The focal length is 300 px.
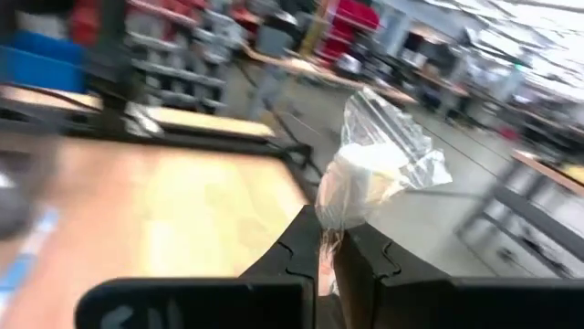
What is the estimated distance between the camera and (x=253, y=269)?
61mm

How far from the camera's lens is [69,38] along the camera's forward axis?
6.675 feet

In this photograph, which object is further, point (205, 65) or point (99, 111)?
point (205, 65)

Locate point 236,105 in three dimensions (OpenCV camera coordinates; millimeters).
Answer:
(-620, -654, 3152)

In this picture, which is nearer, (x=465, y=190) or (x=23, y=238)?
(x=23, y=238)

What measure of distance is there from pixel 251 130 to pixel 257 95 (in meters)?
2.024

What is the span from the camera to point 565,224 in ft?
6.430

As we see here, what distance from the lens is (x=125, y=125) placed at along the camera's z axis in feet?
1.823

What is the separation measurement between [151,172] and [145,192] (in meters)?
0.058

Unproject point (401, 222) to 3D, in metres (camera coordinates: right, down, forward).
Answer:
(0.856, 0.445, 2.346)

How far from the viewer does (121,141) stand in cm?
55.9

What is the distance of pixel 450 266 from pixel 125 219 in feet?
7.230

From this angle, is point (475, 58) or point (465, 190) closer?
point (465, 190)

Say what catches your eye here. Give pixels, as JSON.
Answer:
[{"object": "wrapped toothbrush", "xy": [379, 178]}]

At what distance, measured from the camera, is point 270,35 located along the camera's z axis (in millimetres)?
2072

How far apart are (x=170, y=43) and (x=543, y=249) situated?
10.044 ft

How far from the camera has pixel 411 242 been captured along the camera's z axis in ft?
7.049

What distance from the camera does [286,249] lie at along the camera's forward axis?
0.070 meters
